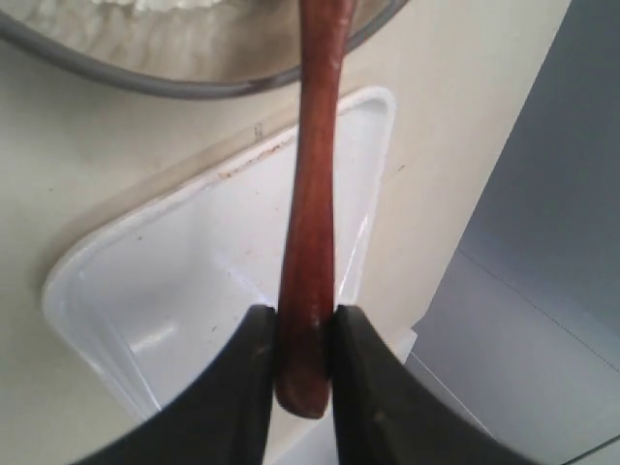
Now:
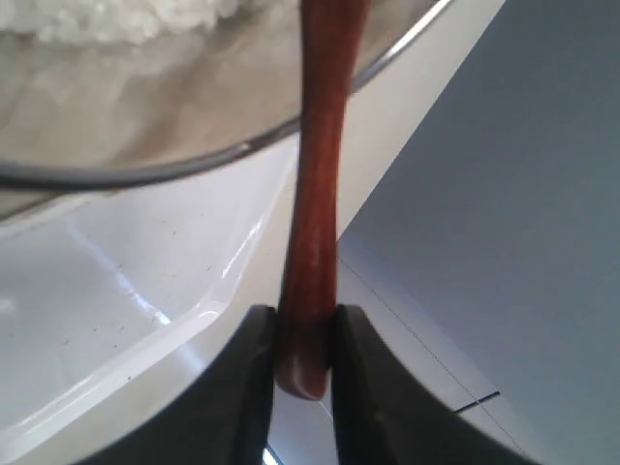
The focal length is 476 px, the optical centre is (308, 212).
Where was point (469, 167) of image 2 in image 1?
[596, 135]
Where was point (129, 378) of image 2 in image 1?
hidden
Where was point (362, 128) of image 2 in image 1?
[456, 108]
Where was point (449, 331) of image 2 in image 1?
[610, 323]
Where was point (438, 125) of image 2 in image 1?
[551, 98]
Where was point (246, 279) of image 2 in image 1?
[368, 278]
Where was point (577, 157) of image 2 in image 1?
out of view
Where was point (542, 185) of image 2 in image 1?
out of view
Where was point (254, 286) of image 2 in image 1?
[377, 286]
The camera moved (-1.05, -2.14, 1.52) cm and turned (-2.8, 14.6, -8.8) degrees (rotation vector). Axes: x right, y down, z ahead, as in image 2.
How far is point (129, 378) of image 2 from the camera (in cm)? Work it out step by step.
In image 1: hidden, so can't triangulate
Estimated depth: about 36.6 cm
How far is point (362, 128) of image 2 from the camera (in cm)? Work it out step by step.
In image 1: (456, 108)
Lens distortion: small
Corrected for the turn = (456, 108) rotated by (2.8, -14.6, 8.8) degrees = (347, 103)
Parallax in y = 103 - 128 = -25 px
Pixels from centre = 103 - 212 = -109 px
Depth = (focal length * move down - pixels from centre * move ahead) / parallax = (476 * (-2.14) - (-109) * 1.52) / (-25) = (-1018.64 - (-165.68)) / (-25) = -852.96 / (-25) = 34.1 cm
